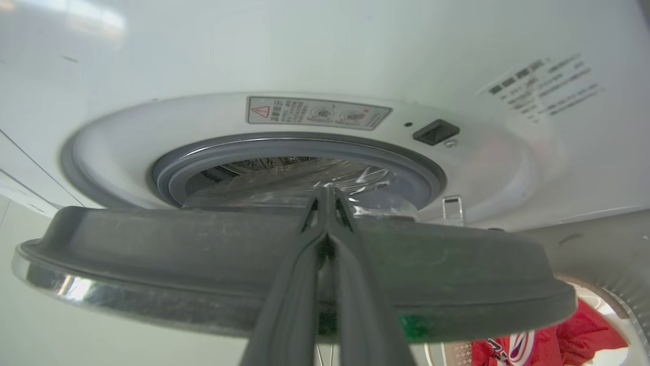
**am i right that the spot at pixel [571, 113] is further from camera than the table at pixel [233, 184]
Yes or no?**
I don't see any table in this image.

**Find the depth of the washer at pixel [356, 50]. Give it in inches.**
3.9 inches

